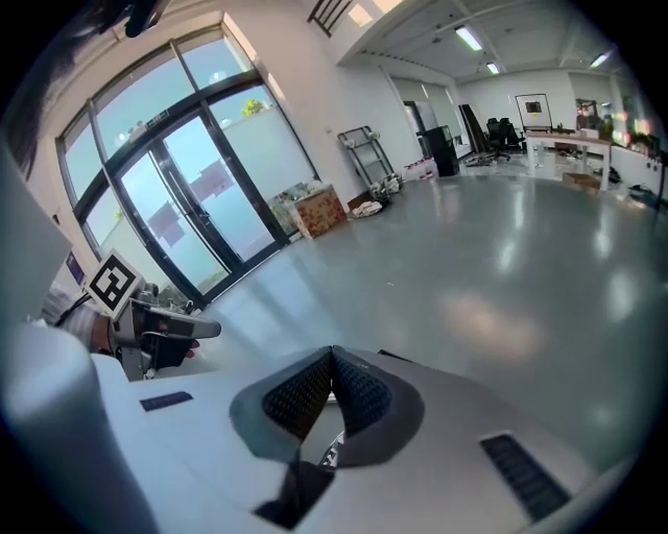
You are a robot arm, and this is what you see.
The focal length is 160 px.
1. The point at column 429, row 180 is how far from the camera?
Approx. 192.2 cm
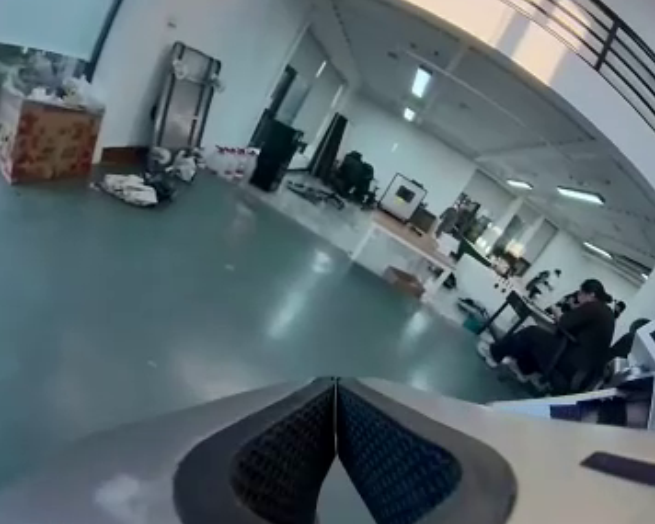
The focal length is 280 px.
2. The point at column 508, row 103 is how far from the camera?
Approx. 296.1 cm
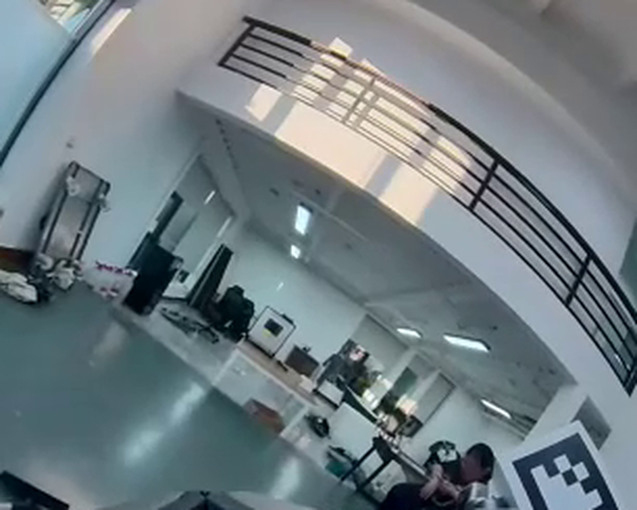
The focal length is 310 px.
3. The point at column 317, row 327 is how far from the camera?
Approx. 753.8 cm
